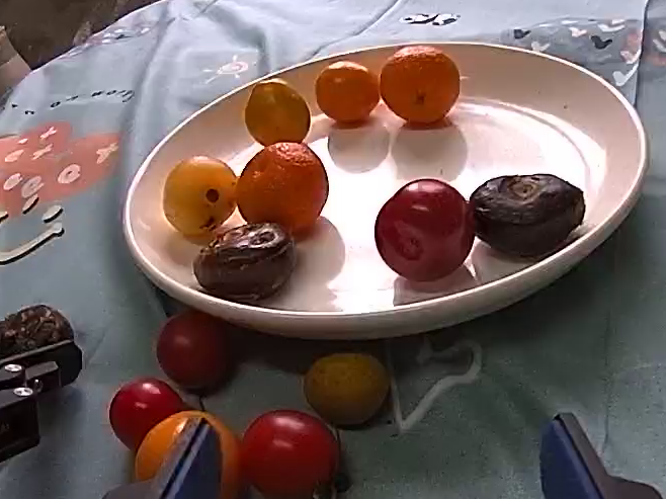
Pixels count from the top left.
gripper opening for the orange at <419, 76>	4 centimetres.
